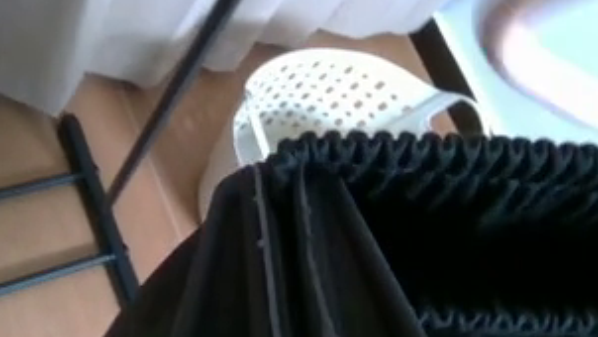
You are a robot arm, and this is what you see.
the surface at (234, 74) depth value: 148 cm
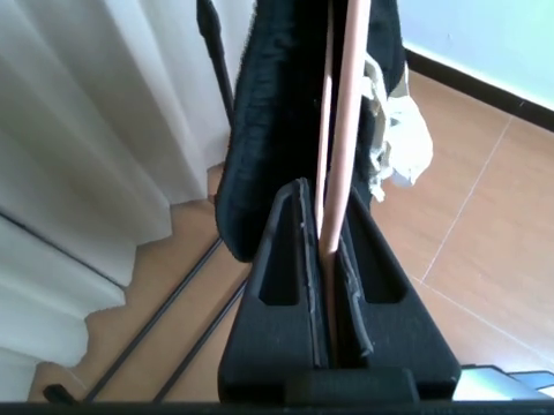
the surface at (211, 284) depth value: 123 cm
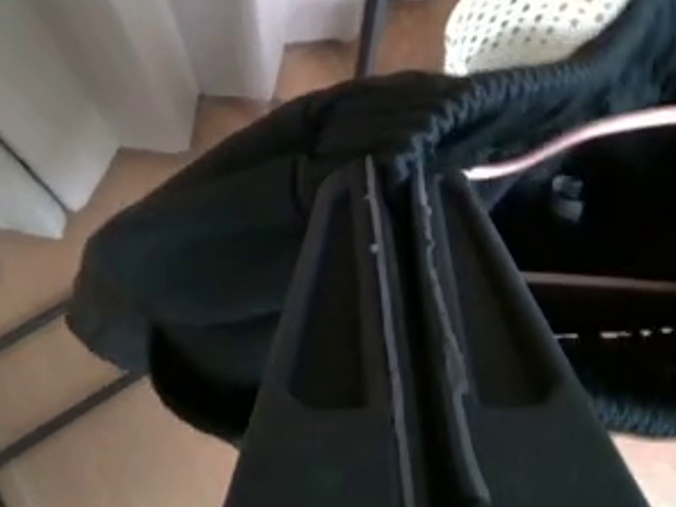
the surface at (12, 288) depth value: 128 cm
